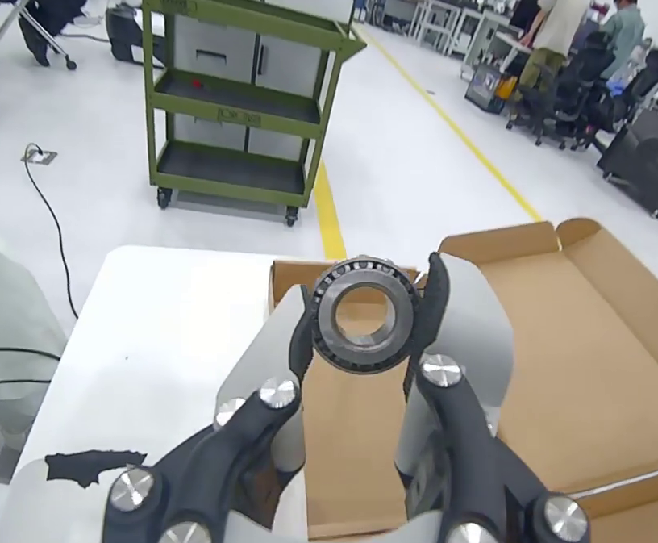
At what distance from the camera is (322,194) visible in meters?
1.899

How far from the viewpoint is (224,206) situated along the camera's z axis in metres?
1.689

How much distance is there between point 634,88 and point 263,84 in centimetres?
321.3

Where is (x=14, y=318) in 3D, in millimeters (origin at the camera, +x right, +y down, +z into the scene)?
(-489, 72, 601)

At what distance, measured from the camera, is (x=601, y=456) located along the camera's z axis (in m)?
0.334

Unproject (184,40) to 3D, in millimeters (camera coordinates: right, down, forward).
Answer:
(-563, -891, 1519)

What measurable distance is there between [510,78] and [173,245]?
335.5 centimetres

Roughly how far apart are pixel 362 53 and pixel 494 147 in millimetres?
1963

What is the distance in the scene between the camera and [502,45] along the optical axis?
3700 mm

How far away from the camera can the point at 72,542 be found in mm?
300

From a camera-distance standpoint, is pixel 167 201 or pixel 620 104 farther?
pixel 620 104

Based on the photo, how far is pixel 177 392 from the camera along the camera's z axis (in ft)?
1.366

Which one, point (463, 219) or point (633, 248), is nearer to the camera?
point (463, 219)

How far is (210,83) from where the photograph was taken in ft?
5.016

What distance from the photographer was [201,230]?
154.6 centimetres

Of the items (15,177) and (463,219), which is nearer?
(15,177)

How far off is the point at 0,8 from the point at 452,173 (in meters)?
3.007

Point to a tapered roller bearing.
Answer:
(364,317)
